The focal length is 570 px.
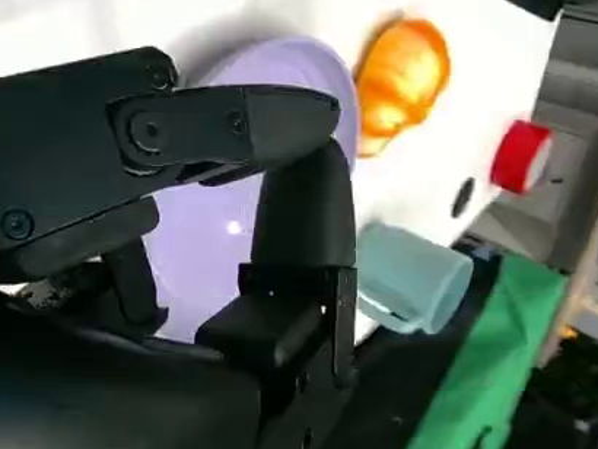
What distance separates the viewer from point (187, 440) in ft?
0.23

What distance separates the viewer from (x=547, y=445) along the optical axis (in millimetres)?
2178

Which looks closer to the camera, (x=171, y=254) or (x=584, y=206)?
(x=171, y=254)

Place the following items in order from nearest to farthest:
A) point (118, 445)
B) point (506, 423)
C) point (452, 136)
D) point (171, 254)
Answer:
point (118, 445) → point (171, 254) → point (452, 136) → point (506, 423)

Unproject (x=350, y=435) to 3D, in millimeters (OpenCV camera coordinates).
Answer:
(85, 351, 935)

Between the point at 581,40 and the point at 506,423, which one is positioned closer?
the point at 506,423

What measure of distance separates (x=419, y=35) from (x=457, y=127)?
23.3cm

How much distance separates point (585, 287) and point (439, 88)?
7.035 ft

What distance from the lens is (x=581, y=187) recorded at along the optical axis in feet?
6.37

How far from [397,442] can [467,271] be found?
0.51 m

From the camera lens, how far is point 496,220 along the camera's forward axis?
2.18 m

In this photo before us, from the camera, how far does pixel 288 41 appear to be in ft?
1.00

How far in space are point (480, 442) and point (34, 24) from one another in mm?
1160

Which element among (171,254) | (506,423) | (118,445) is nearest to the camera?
(118,445)

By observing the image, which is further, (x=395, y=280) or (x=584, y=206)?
(x=584, y=206)

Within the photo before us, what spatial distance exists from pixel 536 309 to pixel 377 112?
90.5 cm

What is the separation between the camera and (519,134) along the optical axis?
772 mm

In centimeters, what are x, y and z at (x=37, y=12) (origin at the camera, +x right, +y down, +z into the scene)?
(-9.9, -8.0, 21.4)

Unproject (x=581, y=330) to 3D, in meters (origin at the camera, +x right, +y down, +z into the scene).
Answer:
(1.305, 0.494, 2.683)

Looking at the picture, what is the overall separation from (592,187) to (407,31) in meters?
1.75

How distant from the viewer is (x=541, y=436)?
2196mm

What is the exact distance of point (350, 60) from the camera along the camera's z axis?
40.3 centimetres

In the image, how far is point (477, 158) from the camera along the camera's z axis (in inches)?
28.50
